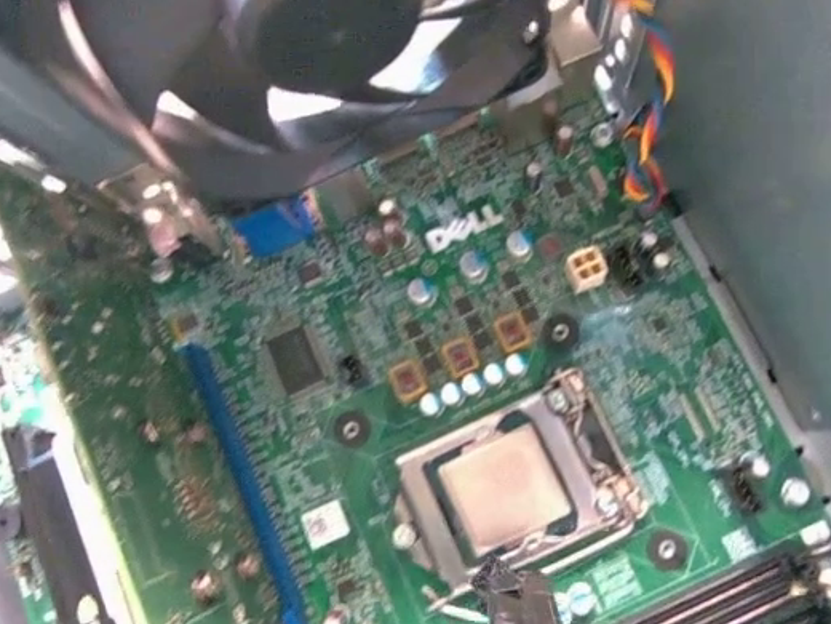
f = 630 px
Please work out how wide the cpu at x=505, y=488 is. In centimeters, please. approx. 3.3 cm
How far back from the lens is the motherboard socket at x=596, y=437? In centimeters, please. approx. 20.2 cm
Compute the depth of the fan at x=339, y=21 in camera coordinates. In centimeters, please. approx. 11.9 cm
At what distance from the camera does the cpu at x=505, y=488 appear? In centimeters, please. approx. 19.7 cm
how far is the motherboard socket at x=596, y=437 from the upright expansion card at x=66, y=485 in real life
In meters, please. approx. 0.143 m
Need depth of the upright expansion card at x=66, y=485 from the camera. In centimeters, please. approx. 13.7 cm
